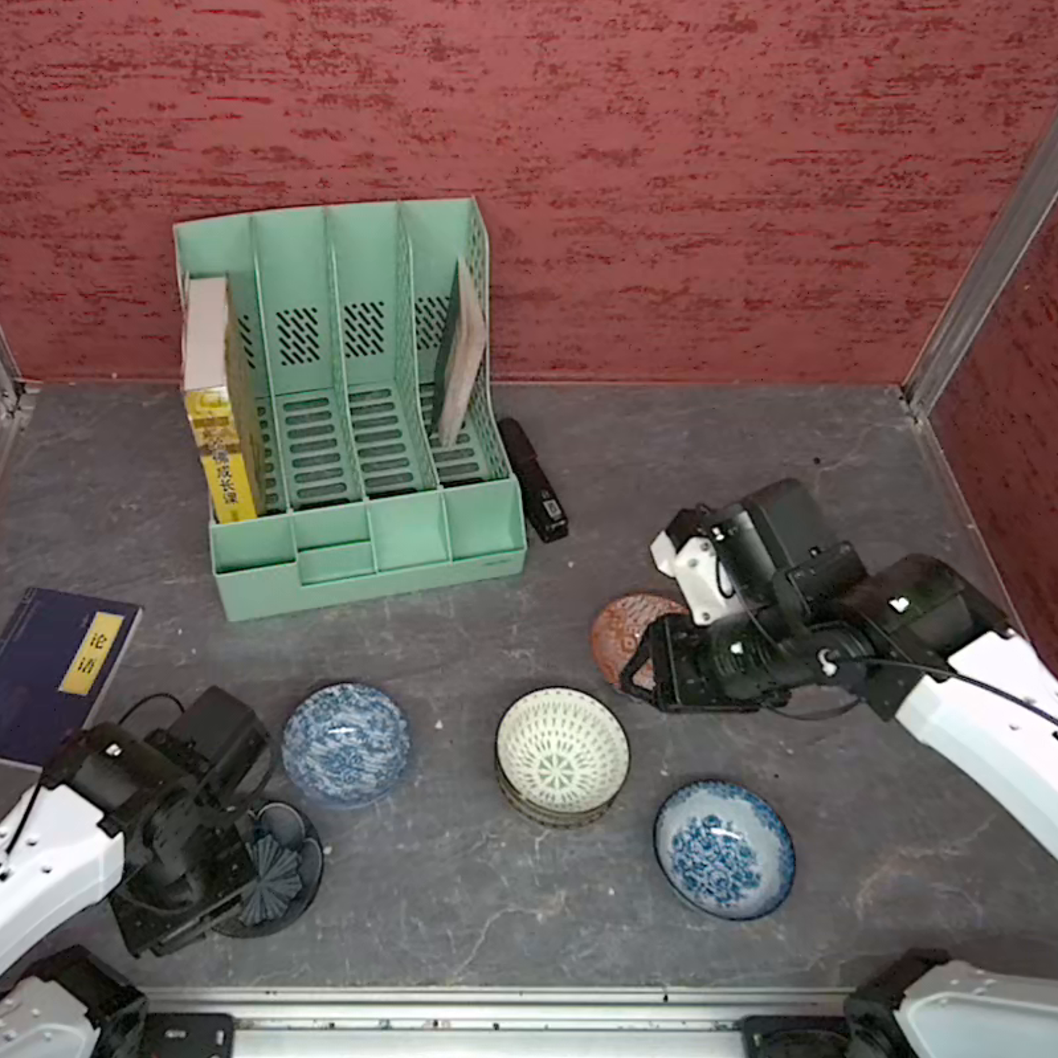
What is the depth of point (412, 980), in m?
0.802
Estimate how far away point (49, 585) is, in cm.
104.1
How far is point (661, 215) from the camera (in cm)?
107.0
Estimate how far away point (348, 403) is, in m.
1.200
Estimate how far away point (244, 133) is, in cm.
98.9
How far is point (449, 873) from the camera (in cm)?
85.5
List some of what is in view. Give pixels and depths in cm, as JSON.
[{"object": "green triangle pattern bowl", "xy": [562, 748], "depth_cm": 88.4}, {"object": "dark flower pattern bowl", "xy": [284, 844], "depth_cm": 84.4}, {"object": "pink striped bowl", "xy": [589, 816], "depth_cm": 82.1}, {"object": "dark blue notebook", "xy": [52, 670], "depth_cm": 96.9}, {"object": "thin pink booklet", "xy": [472, 323], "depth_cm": 104.0}, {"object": "green plastic file organizer", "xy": [339, 315], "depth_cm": 115.4}]
